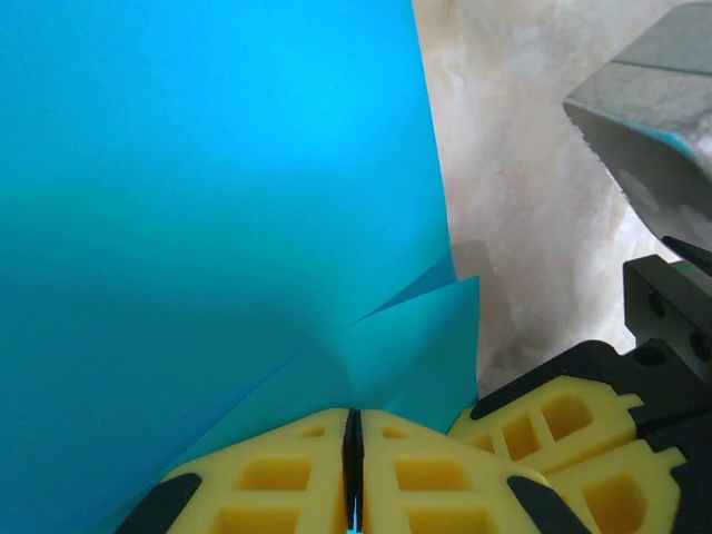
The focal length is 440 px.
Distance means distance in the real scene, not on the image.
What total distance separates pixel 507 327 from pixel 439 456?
0.070 m

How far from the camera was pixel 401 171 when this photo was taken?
0.304 ft

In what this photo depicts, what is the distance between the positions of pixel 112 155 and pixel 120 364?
0.099ft

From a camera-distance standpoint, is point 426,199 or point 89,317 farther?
point 426,199

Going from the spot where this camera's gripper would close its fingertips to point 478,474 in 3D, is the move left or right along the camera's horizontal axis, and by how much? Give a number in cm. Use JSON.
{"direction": "right", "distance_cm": 1.8}

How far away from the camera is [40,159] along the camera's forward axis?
5.5 cm

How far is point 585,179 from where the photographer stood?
148mm

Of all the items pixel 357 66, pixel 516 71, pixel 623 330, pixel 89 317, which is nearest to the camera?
pixel 89 317

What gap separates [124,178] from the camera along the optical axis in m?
0.061

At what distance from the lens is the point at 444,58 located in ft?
0.323

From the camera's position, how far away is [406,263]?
9.8 centimetres

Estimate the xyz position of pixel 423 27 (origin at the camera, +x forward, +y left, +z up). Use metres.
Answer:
(0.093, -0.016, 0.052)

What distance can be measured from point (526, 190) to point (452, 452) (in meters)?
0.085

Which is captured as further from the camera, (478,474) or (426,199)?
(426,199)

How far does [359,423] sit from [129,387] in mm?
40

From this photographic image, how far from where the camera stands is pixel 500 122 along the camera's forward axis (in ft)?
0.375

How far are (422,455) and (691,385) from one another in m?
0.064

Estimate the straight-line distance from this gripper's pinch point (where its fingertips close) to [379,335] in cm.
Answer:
2.1

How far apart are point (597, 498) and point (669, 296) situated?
5.3 centimetres

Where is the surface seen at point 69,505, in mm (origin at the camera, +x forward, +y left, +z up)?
(62, 40, -34)

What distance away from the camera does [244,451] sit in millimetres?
70

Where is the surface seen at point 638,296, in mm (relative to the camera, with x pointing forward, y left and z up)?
(120, -80, -7)

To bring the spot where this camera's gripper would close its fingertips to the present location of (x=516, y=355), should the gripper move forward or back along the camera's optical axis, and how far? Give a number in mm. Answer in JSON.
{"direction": "forward", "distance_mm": 42}

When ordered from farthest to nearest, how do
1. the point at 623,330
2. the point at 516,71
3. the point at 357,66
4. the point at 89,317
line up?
the point at 623,330 → the point at 516,71 → the point at 357,66 → the point at 89,317

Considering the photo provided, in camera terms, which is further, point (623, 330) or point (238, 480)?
point (623, 330)

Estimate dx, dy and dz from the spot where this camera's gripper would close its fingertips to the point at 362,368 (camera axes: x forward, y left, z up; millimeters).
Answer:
(0, -2, 13)

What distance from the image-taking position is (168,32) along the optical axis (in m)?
0.061
